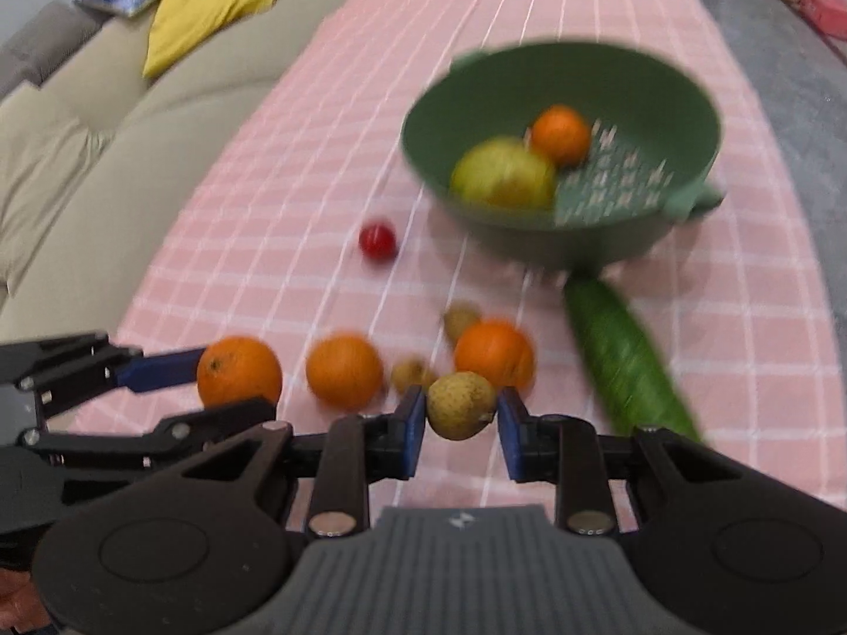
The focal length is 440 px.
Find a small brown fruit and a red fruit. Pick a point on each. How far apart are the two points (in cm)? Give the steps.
Small brown fruit: at (459, 404), depth ≈ 13.2 cm
Red fruit: at (377, 240), depth ≈ 29.8 cm
Offset in the image plane ≈ 9.2 cm
Depth offset = 29.8 − 13.2 = 16.6 cm
Total distance = √(offset in the image plane² + depth offset²) = √(9.2² + 16.6²) = 19.0 cm
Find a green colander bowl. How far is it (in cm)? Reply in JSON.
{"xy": [605, 238], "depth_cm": 20.7}
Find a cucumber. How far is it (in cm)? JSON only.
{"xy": [628, 362], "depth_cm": 19.5}
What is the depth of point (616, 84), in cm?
29.2
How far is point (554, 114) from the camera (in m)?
0.300
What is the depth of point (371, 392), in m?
0.237
